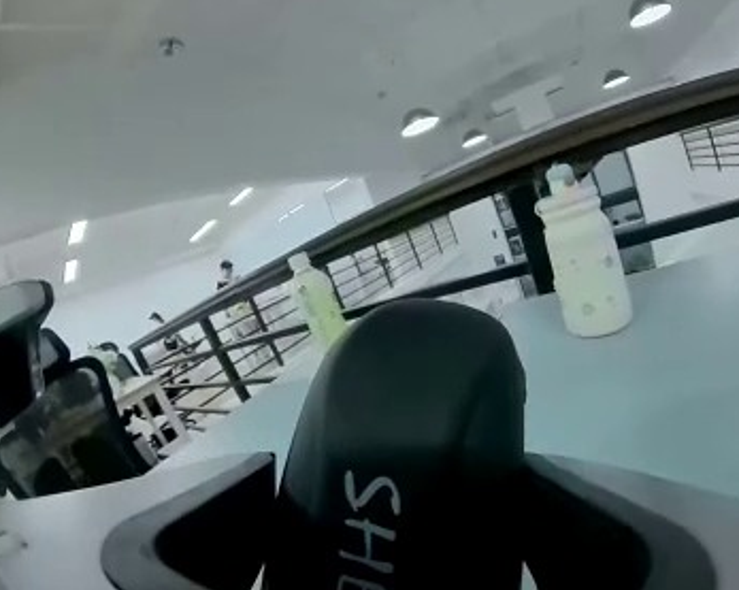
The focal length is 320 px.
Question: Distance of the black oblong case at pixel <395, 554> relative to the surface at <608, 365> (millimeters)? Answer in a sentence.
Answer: Taking depth into account, the surface at <608, 365> and the black oblong case at pixel <395, 554> are 293mm apart.

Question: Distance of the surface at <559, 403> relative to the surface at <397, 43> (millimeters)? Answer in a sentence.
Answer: Taking depth into account, the surface at <397, 43> and the surface at <559, 403> are 5010mm apart.

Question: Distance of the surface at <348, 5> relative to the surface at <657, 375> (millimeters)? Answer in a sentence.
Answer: Taking depth into account, the surface at <657, 375> and the surface at <348, 5> are 4244mm apart.

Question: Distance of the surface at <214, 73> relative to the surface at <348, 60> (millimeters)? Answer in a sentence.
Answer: Taking depth into account, the surface at <348, 60> and the surface at <214, 73> are 1790mm apart.

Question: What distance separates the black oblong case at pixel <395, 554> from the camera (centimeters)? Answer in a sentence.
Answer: Looking through the camera, the black oblong case at pixel <395, 554> is about 8.5cm away.

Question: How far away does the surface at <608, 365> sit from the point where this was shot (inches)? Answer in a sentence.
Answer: From the lens, the surface at <608, 365> is about 10.6in away.

